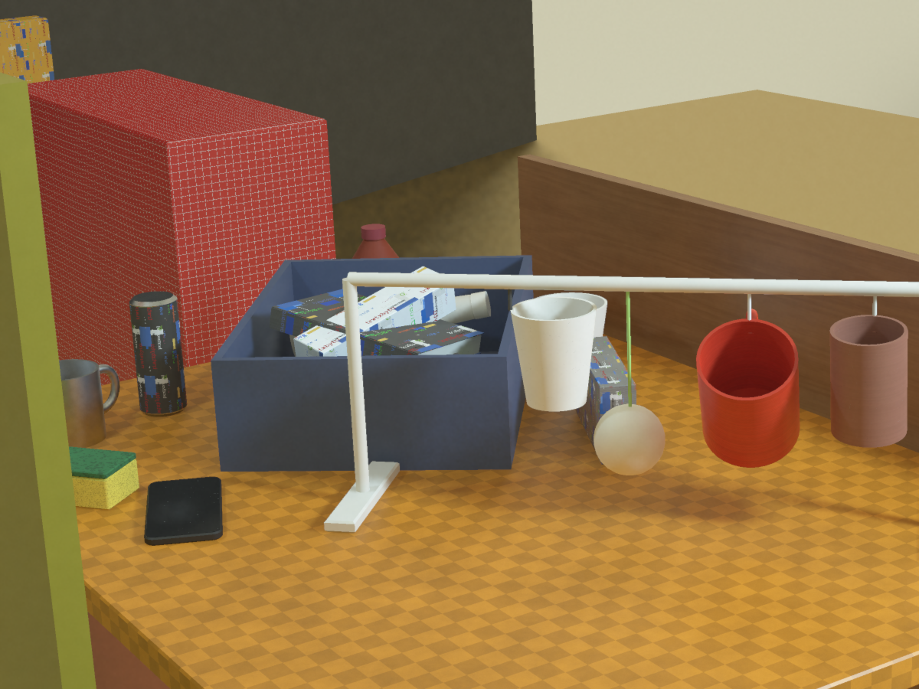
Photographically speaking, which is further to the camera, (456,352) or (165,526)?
(456,352)

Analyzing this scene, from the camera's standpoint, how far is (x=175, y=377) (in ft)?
6.915

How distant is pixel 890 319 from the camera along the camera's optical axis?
1660 millimetres

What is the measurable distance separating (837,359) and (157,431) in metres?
0.793

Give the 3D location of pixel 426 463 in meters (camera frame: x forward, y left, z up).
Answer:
(1.915, 0.033, -0.121)

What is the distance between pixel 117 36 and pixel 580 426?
12.432 feet

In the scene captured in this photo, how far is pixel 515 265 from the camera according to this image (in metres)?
2.249

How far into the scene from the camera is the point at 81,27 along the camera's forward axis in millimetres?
5387

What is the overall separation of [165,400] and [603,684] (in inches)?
31.93

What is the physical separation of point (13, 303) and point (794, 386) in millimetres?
846

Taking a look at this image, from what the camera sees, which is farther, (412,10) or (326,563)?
(412,10)

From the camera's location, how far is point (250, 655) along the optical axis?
5.027ft

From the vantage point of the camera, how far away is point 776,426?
5.536 ft

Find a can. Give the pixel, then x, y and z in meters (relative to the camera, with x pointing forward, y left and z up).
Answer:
[158,353], at (2.090, 0.334, -0.010)

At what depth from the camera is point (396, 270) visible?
89.19 inches

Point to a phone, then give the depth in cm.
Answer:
[184, 511], 181.7 cm

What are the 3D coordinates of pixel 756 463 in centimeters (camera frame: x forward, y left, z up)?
(172.6, -27.2, -10.9)

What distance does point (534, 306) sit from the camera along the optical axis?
70.01 inches

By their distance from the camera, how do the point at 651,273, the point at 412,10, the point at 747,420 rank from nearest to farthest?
the point at 747,420 → the point at 651,273 → the point at 412,10
